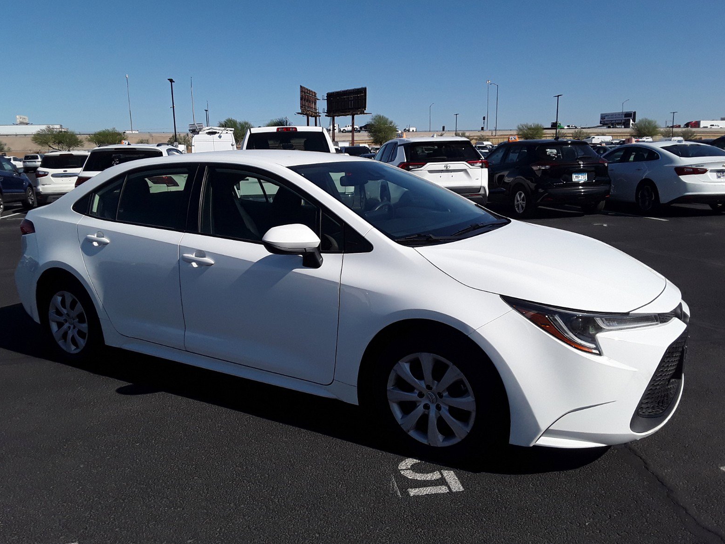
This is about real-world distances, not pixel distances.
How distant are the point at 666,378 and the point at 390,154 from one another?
1051cm

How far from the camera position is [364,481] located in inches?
122

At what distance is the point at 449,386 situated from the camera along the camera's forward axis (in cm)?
312

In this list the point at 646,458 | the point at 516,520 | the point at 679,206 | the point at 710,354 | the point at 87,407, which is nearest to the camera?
the point at 516,520

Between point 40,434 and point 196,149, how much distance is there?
2057 centimetres

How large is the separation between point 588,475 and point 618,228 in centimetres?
958

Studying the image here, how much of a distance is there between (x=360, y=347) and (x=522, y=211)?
10808mm

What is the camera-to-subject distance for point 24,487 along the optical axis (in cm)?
308

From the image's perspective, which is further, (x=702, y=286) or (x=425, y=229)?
(x=702, y=286)

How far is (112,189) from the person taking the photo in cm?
450

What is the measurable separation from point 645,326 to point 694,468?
0.84m

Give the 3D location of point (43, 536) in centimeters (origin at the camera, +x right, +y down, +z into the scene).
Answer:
(-137, 113, 267)

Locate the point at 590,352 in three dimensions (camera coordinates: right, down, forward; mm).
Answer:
(1033, 363, 2835)

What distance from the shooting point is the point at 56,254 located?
452 cm

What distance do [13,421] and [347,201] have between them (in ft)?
8.08

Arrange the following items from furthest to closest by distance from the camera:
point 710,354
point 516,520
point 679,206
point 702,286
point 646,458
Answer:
1. point 679,206
2. point 702,286
3. point 710,354
4. point 646,458
5. point 516,520

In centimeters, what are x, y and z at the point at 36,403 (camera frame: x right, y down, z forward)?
(-214, 86, 409)

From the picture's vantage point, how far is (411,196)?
418 centimetres

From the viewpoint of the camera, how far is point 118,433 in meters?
3.66

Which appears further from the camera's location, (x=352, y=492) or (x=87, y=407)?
(x=87, y=407)

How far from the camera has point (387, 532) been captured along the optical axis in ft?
8.79

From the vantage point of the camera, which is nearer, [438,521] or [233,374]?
[438,521]

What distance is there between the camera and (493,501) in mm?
2895
